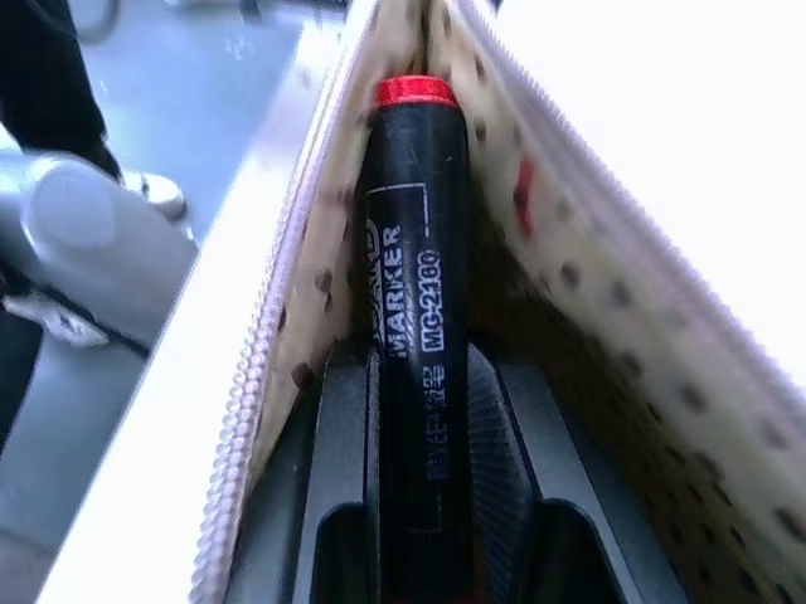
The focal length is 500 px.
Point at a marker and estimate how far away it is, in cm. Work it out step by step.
Location: (416, 252)
Edges: (373, 339), (467, 338)
Size in pixels = √((467 − 373)² + (339 − 338)²) = 94 px
Real size ≈ 1.6 cm
Distance = focal length × real size ÷ size in pixels = 500 × 1.6 ÷ 94 = 8.5 cm
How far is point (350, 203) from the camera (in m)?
0.09
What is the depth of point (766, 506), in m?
0.06
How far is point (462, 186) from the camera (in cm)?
8.6
